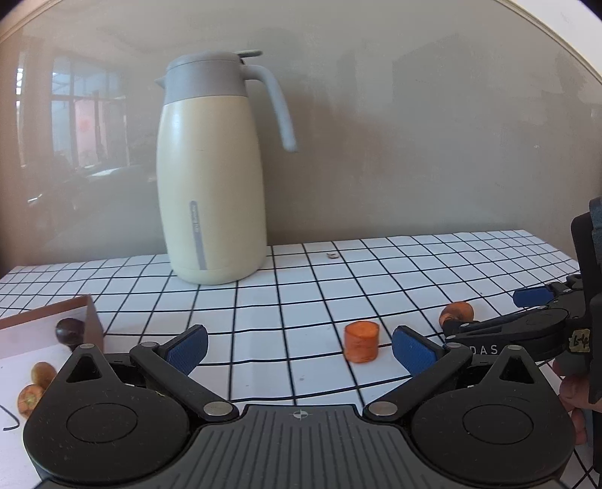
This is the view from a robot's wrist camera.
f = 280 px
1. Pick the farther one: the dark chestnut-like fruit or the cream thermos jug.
The cream thermos jug.
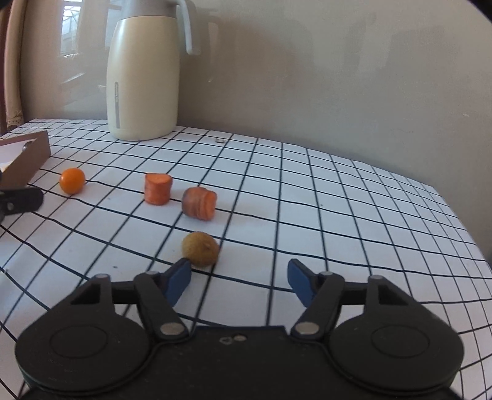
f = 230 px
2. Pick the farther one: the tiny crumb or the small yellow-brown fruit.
The tiny crumb.
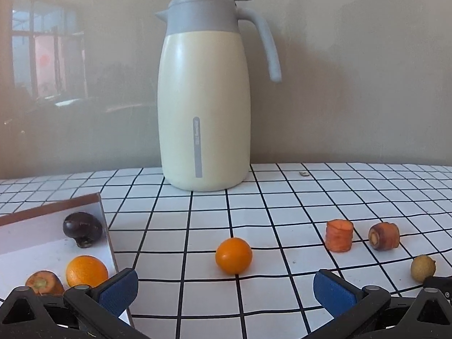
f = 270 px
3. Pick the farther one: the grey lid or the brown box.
The grey lid.
